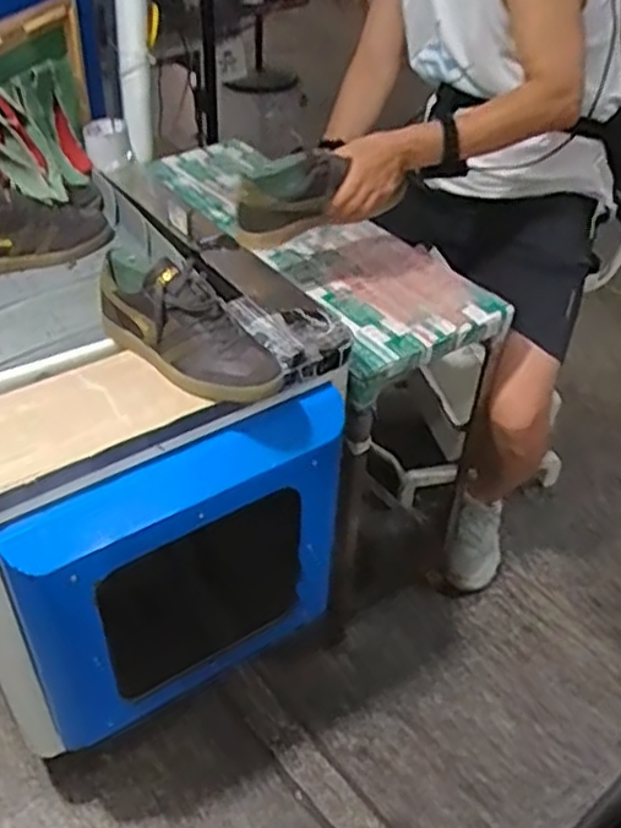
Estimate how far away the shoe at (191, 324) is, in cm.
105.0
